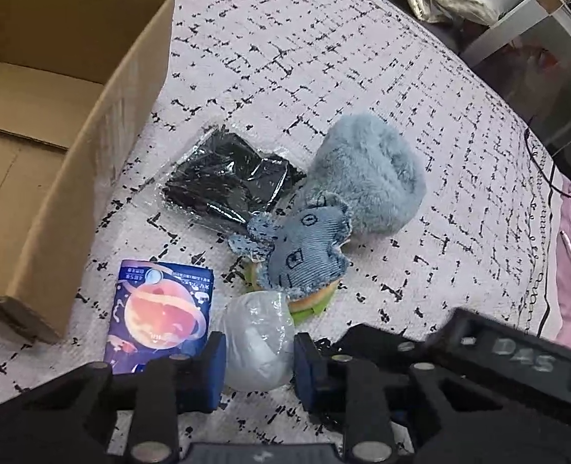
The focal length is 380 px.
Which of these two is further from the camera: pixel (368, 307), pixel (270, 144)?
A. pixel (270, 144)
B. pixel (368, 307)
A

At what distance from the camera does pixel (91, 170) appear?
A. 88 mm
B. 143 mm
B

Which of pixel (430, 323) and pixel (475, 173) is at the greater distance from the camera?
A. pixel (475, 173)
B. pixel (430, 323)
A

Estimate the real-world distance between pixel (368, 307) and pixel (430, 323).
A. 109 mm
B. 29 mm
C. 212 mm
D. 56 mm
D

Who is nearer to the camera, pixel (415, 327) or pixel (356, 194)?
A. pixel (356, 194)
B. pixel (415, 327)
A

